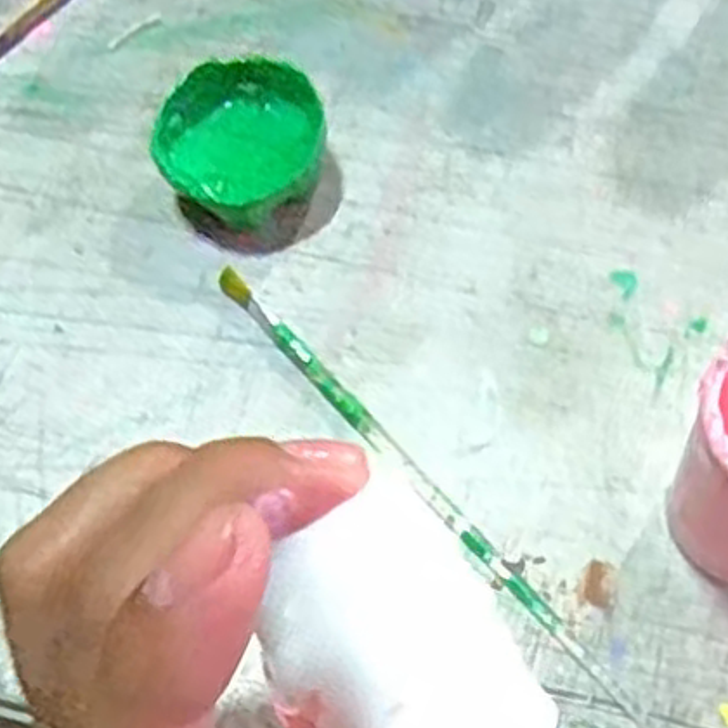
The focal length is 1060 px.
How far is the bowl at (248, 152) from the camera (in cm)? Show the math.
Opposite edges: (150, 142), (325, 142)
Real size ≈ 5.8 cm
Size in pixels = 325 - 150 = 175 px
Distance = focal length × real size / size in pixels = 1060 × 5.8 / 175 = 35.1 cm
